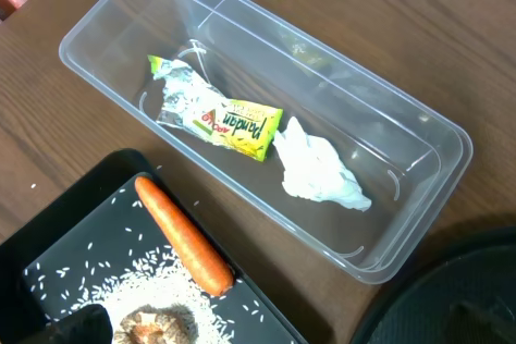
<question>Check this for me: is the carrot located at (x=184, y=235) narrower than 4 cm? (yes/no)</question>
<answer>yes</answer>
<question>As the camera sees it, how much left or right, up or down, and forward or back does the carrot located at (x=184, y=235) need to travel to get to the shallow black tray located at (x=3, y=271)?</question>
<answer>17.5 cm left, 3.6 cm down and 1.0 cm forward</answer>
